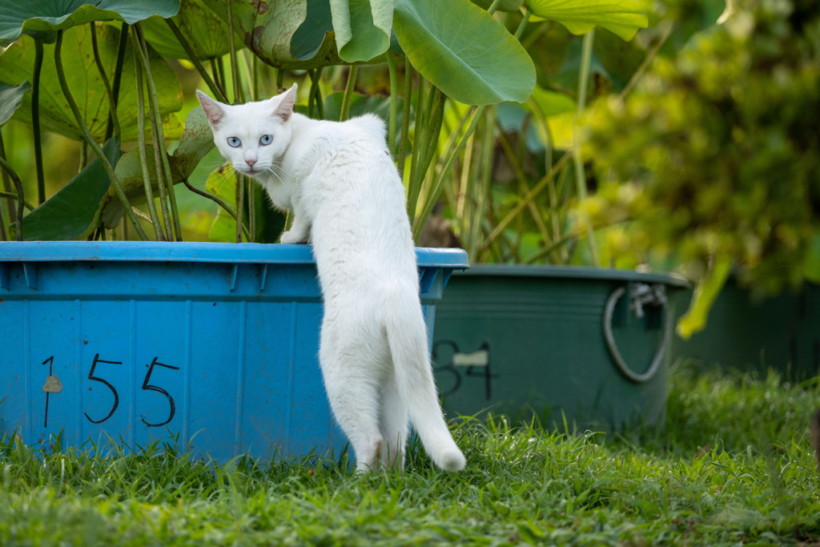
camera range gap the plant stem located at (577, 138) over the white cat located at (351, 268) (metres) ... 0.86
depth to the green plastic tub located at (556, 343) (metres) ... 2.26
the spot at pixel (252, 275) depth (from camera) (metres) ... 1.64
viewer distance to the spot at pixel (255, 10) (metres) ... 1.80
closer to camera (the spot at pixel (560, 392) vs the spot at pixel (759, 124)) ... spot at pixel (560, 392)
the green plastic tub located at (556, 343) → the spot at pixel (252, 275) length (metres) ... 0.84
